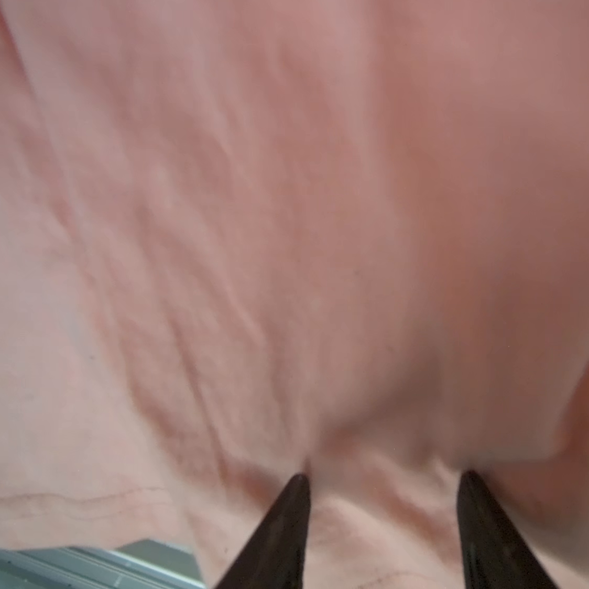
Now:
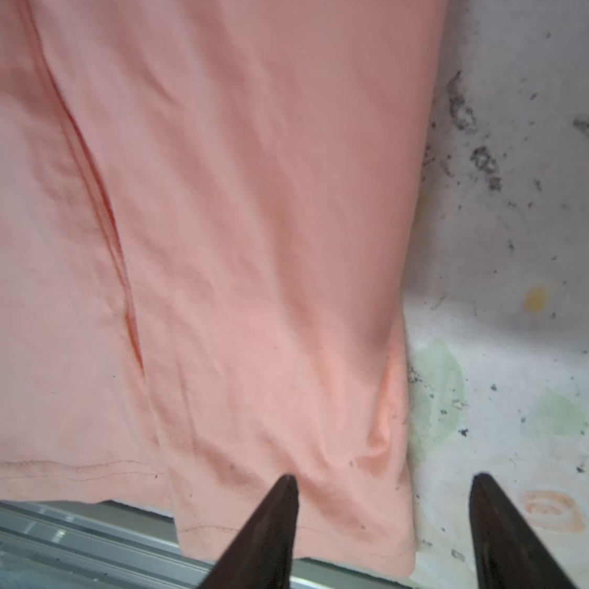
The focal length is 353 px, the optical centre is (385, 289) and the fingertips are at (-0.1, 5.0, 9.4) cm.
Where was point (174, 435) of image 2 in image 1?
[185, 457]
